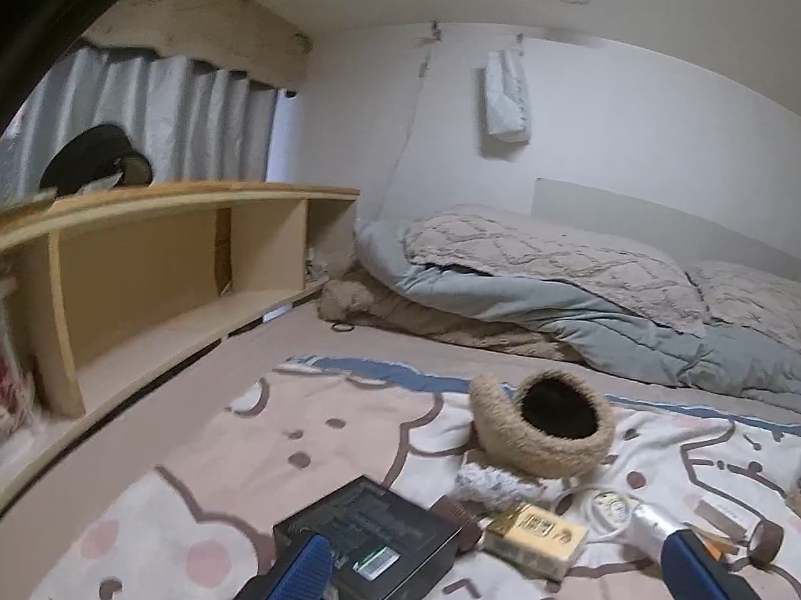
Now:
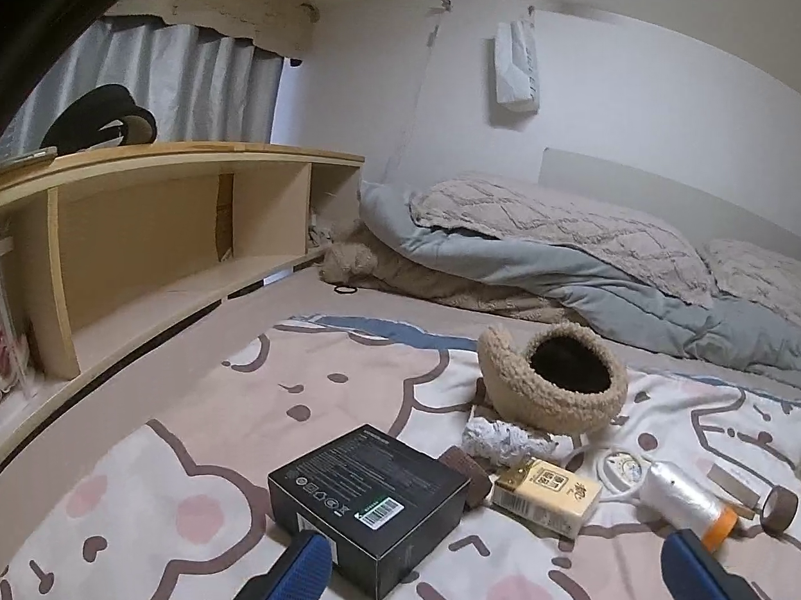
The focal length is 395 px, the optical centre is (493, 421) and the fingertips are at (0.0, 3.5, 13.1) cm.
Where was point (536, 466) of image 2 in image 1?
[524, 512]
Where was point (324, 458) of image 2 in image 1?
[324, 510]
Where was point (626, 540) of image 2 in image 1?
[611, 580]
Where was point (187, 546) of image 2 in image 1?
[198, 590]
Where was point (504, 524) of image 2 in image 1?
[494, 568]
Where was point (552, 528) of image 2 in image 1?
[540, 570]
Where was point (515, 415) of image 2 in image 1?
[506, 461]
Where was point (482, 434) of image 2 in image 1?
[474, 481]
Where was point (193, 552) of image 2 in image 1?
[204, 596]
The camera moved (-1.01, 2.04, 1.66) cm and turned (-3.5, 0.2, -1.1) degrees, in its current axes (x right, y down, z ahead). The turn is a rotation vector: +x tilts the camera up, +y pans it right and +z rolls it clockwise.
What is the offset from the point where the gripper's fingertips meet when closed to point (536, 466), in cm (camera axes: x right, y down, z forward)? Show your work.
In image 1: (524, 512)
Lens distortion: too large to triangulate
Depth: about 32.0 cm
Right of the camera = (x - centre x) * depth / focal length = (536 - 493) * 32.0 / 395 = 3.5 cm
Down from the camera = (y - centre y) * depth / focal length = (466 - 421) * 32.0 / 395 = 3.6 cm
Offset = (right, down, depth) - fingertips = (3.5, 3.6, 32.0) - (0.0, 3.5, 13.1) = (3.5, 0.1, 18.9) cm
Between the fingers? no
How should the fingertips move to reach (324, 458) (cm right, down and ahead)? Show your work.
In image 1: (324, 510)
Lens distortion: too large to triangulate
Depth: about 25.2 cm
Right of the camera: about -11.6 cm
Down from the camera: about 2.5 cm
Offset = (right, down, depth) - fingertips = (-11.6, 2.5, 25.2) - (0.0, 3.5, 13.1) = (-11.6, -1.0, 12.1) cm
Between the fingers? no
